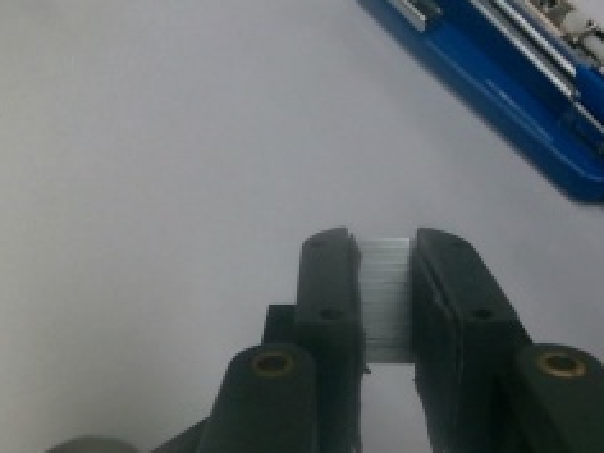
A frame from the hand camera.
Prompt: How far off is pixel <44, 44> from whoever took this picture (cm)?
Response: Looks like 23.4 cm.

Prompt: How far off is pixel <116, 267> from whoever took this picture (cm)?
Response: Looks like 18.2 cm.

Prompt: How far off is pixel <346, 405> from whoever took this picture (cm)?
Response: Looks like 7.4 cm.

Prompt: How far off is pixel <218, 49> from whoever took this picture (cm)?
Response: Looks like 22.3 cm.

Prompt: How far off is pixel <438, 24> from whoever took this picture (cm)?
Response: Looks like 20.2 cm.

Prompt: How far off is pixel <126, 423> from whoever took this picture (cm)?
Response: Looks like 15.9 cm.

